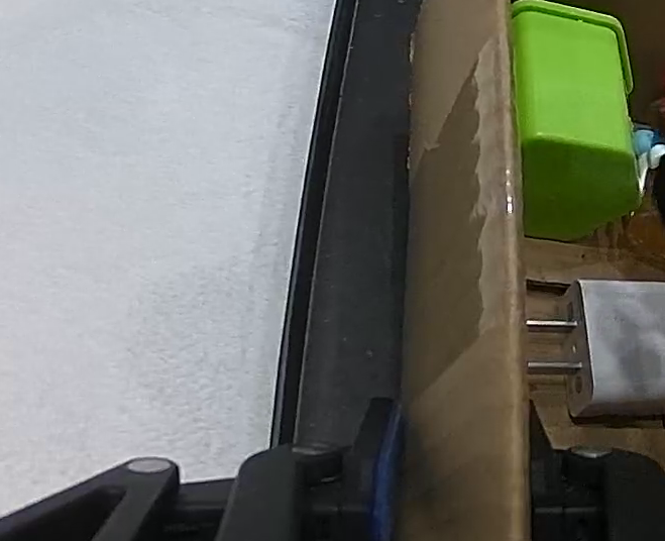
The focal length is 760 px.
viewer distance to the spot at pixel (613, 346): 0.192 meters
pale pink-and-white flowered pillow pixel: no pale pink-and-white flowered pillow visible
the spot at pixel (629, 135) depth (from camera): 0.184 meters
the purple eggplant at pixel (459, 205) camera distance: not in this picture
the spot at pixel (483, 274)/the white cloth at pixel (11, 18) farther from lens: the white cloth at pixel (11, 18)
